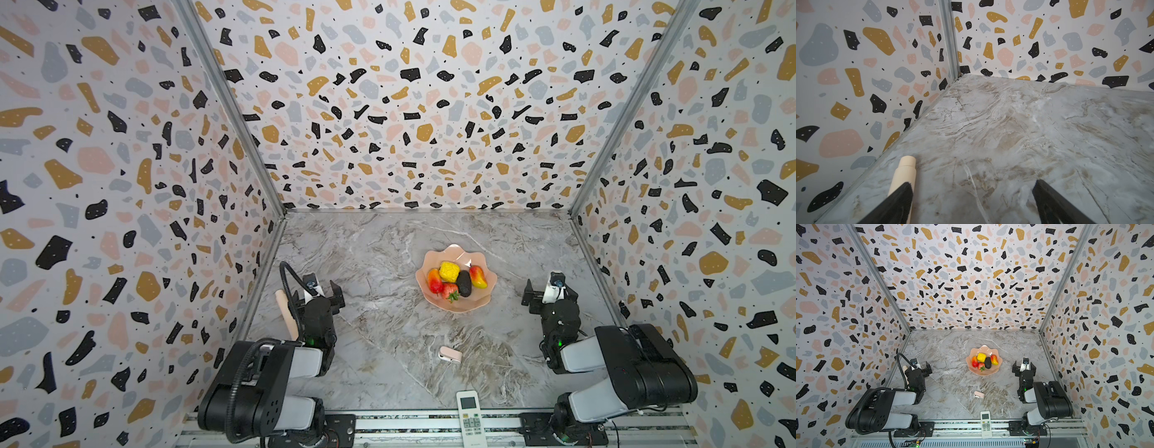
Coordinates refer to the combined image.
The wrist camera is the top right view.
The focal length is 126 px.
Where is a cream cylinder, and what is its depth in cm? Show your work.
Pixel: (906, 172)
Edge pixels: (893, 174), (914, 180)
Size in the image = sqrt((914 - 893)^2 + (180 - 174)^2) = 22 px
True size: about 3.2 cm
Depth = focal length * true size / size in the image = 126 * 3.2 / 22 = 18.3 cm
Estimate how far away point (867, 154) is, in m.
0.28
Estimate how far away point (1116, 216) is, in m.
0.15
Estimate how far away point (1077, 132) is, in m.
0.25
